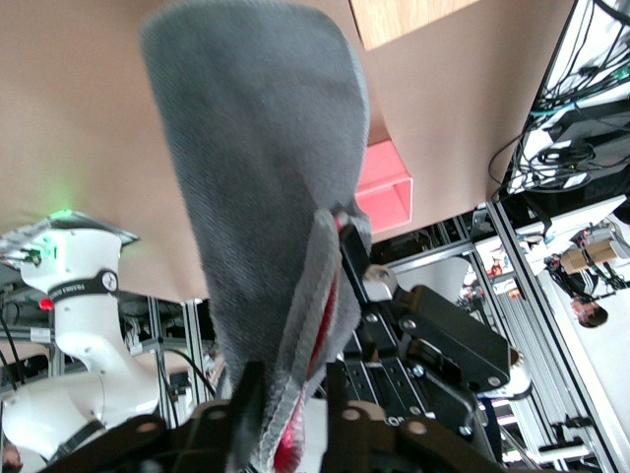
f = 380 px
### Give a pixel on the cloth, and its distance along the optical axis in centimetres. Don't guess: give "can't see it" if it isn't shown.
x=266, y=197, 18.3 cm

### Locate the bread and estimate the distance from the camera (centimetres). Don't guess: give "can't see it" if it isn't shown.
can't see it

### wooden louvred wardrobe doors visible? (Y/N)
N.

